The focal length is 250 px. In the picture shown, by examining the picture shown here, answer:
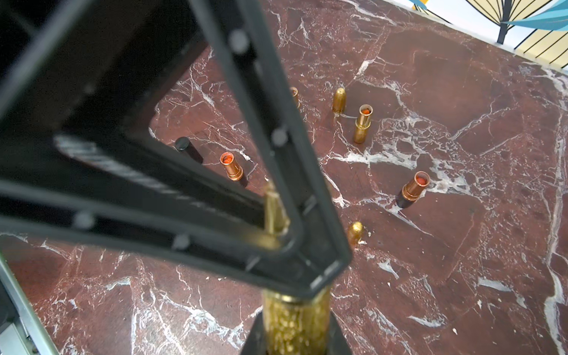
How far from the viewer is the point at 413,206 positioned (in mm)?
320

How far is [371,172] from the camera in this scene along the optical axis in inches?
13.60

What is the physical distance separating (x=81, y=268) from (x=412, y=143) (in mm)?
469

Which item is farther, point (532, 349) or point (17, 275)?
point (17, 275)

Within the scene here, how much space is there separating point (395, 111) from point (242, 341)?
0.354 meters

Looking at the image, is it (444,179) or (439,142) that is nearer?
(444,179)

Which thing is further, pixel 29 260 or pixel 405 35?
pixel 405 35

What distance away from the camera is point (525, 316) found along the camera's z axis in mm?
259

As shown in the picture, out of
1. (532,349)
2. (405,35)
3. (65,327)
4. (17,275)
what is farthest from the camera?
(405,35)

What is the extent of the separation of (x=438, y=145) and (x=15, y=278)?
23.09 inches

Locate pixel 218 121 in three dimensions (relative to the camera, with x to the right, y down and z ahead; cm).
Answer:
(-10.3, -8.3, 41.0)

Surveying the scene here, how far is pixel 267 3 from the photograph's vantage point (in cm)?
52.1

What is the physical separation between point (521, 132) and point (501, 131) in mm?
26

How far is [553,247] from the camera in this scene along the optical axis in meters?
0.282

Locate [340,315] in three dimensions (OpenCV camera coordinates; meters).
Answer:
(0.063, 0.143, 0.279)

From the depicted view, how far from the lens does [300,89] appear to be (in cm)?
41.9

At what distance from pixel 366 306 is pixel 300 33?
0.437 meters

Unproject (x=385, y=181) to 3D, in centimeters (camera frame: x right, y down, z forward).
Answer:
(13.7, 0.5, 33.8)

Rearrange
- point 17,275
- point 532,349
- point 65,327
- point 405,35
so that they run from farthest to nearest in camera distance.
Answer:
1. point 405,35
2. point 17,275
3. point 65,327
4. point 532,349

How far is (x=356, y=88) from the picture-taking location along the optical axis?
0.409m

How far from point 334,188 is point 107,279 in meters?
0.307

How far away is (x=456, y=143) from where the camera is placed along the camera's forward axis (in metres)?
0.349

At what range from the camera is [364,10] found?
483mm
